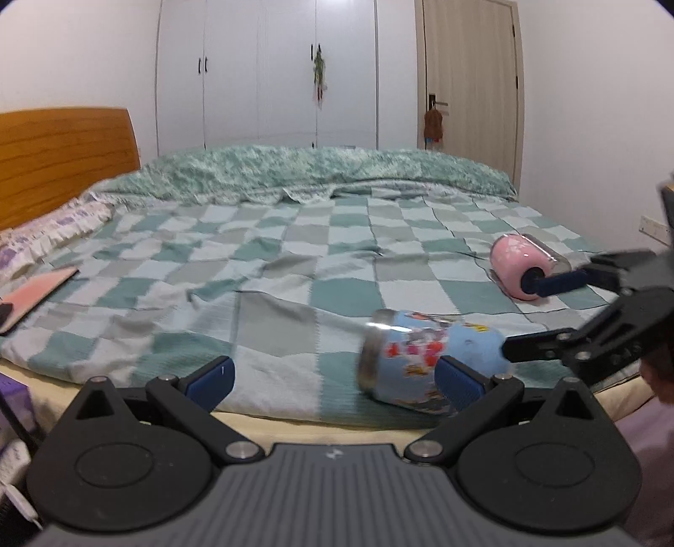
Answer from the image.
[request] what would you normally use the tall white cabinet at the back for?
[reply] it's normally used for storing clothes and other belongings.
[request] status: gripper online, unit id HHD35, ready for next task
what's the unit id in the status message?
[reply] the unit id is HHD35.
[request] How far apart, point to point, are the folded quilt @ (337, 168) and the green checked blanket @ (295, 261)? In m, please. No need to be exact. Just the number.
[reply] 0.69
[request] Pixel (423, 219) — depth? In m, please. No need to be exact. Just the number.
[reply] 0.86
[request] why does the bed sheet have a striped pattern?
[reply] the bed sheet isn't striped, it has a checkered pattern.
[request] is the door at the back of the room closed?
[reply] yes, the door looks closed.
[request] camera to the light blue cup @ (426, 358) distance pls
In m, please. No need to be exact. Just the number.
[reply] 0.22
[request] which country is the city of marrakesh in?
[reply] morocco
